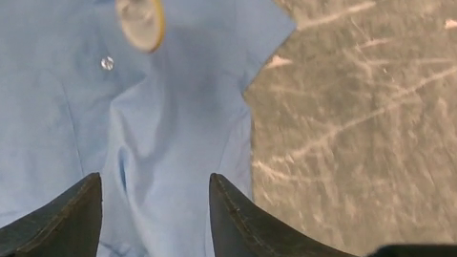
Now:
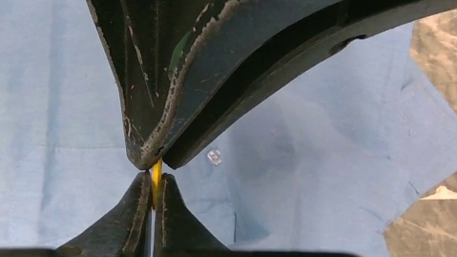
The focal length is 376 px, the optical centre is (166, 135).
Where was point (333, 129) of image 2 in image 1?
[191, 25]
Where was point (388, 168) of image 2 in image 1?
[231, 39]
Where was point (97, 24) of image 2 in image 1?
moved
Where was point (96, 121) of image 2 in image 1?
[2, 53]
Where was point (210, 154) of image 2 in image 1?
[103, 61]
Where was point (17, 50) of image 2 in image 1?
out of view
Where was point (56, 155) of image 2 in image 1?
out of view
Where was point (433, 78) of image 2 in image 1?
out of view
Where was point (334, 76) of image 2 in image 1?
out of view
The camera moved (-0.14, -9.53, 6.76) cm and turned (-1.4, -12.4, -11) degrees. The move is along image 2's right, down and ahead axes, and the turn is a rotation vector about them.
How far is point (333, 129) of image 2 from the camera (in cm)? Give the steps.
Same point in image 1: (191, 25)
Lens distortion: small
Without the rotation = (191, 25) rotated by (1.4, 12.4, 11) degrees = (298, 25)
Disparity in y = 25 - 129 = -104 px
Pixels from centre = 25 - 135 = -110 px
Depth = (focal length · move down - pixels from centre · move ahead) / disparity = (376 · (-9.53) - (-110) · 6.76) / (-104) = (-3583.28 - (-743.6)) / (-104) = -2839.68 / (-104) = 27.3 cm
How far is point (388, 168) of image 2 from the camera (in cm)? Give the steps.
Same point in image 1: (231, 39)
Lens distortion: small
Without the rotation = (231, 39) rotated by (1.4, 12.4, 11) degrees = (340, 46)
Disparity in y = 46 - 168 = -122 px
Pixels from centre = 46 - 135 = -89 px
Depth = (focal length · move down - pixels from centre · move ahead) / disparity = (376 · (-9.53) - (-89) · 6.76) / (-122) = (-3583.28 - (-601.64)) / (-122) = -2981.64 / (-122) = 24.4 cm
